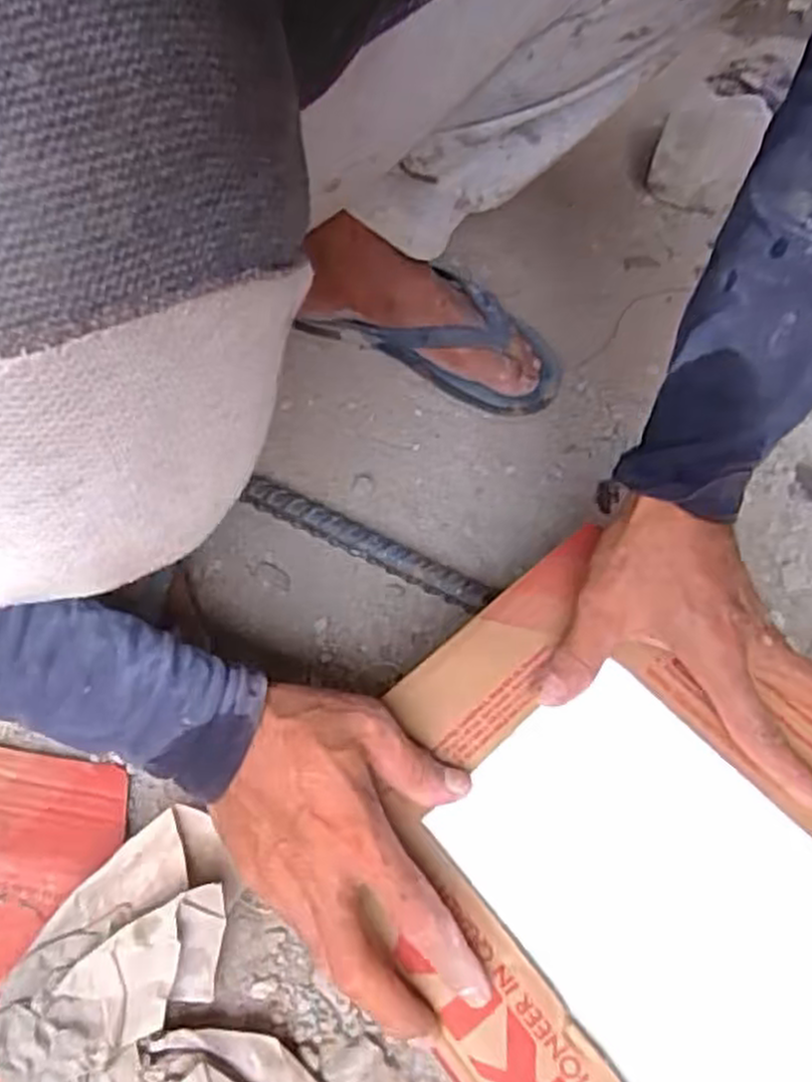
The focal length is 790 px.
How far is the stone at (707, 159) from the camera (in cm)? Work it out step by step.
Endpoints: (734, 95), (684, 211)
Physical size ≈ 12.7 cm
Size in the image = √((734 - 684)² + (211 - 95)²) = 126 px
Distance = focal length × physical size / size in the image = 790 × 12.7 / 126 = 79.6 cm
